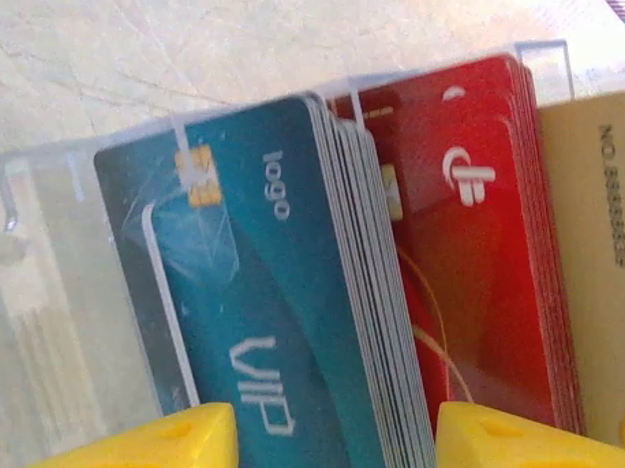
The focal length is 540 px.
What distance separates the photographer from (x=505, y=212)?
3.66 inches

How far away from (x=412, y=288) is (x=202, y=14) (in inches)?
4.52

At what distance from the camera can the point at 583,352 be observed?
10.2cm

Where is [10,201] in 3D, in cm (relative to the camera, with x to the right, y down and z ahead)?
(-7.1, -0.8, 12.7)

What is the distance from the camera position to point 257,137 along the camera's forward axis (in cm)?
9.4

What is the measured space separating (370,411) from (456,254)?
3.3 centimetres

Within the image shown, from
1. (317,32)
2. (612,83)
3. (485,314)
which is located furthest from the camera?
(612,83)

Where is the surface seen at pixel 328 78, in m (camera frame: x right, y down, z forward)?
(0.006, -0.060, 0.205)

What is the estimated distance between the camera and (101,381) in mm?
140

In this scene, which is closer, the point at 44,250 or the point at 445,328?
the point at 445,328

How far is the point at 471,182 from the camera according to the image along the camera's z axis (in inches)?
3.73

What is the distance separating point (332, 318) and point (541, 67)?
12.71 inches

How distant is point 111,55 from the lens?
0.478 ft

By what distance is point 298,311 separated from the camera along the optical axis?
0.320ft

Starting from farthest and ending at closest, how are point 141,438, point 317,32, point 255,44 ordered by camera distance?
1. point 317,32
2. point 255,44
3. point 141,438

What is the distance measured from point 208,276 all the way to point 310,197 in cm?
2.8

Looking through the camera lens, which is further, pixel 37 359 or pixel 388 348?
pixel 37 359

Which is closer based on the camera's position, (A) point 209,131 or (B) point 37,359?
(A) point 209,131

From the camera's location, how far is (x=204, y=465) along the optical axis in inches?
2.86

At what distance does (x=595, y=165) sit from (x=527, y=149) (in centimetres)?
1.4

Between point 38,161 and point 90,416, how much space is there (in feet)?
0.214

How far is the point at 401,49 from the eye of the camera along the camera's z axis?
24.0cm

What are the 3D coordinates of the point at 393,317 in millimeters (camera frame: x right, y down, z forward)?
(15, 15, 97)
